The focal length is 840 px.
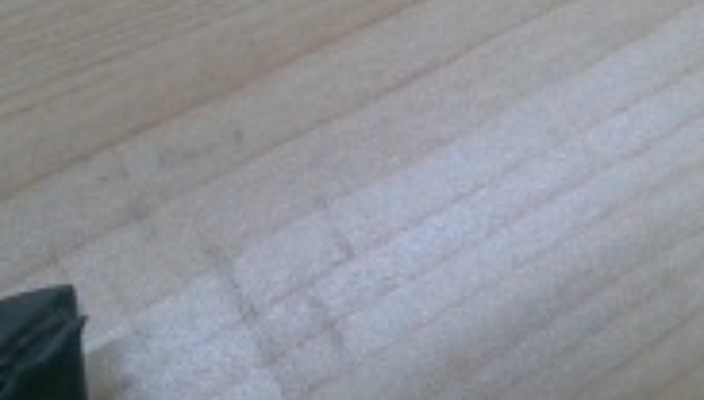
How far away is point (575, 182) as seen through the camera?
126mm

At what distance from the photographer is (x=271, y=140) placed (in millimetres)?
122

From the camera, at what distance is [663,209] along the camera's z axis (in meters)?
0.126

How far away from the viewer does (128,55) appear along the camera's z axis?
0.125m

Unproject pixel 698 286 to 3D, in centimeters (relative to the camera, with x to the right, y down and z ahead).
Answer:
(5.1, 1.3, 12.2)

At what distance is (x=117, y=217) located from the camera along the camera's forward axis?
0.115 m

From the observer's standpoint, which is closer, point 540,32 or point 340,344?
point 340,344

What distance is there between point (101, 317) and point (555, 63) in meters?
0.079

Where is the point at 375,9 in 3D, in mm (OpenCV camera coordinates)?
(4, -29, 133)

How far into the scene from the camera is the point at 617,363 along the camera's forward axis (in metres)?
0.116

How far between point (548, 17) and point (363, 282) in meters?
0.055

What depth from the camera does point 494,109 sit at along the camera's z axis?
129 millimetres

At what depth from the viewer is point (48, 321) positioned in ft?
0.273

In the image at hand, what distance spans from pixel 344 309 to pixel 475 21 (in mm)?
52

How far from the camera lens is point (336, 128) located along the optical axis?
0.124 m

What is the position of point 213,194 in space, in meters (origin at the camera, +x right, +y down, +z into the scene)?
(-0.019, -0.001, 0.118)

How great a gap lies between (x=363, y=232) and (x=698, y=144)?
5.6cm

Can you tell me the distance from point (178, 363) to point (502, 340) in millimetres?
44

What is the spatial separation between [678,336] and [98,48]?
94 mm
